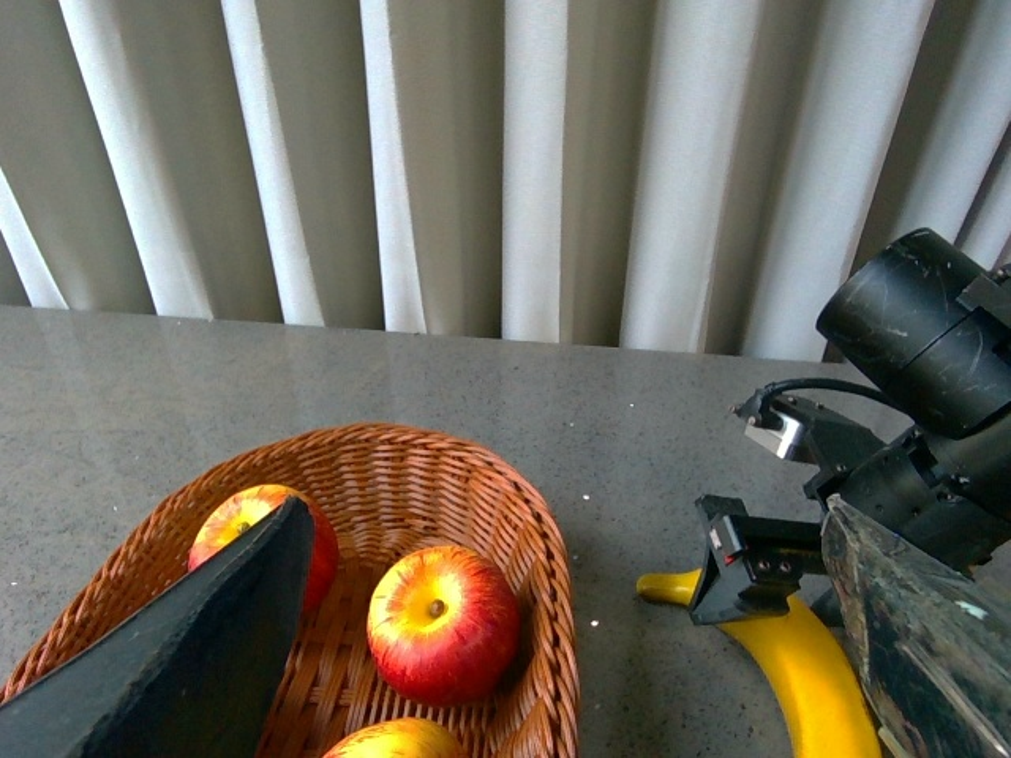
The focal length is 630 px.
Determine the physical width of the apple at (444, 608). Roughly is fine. Approx. 3 inches.
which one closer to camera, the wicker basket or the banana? The banana.
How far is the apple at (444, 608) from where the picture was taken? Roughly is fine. Approx. 11 inches.
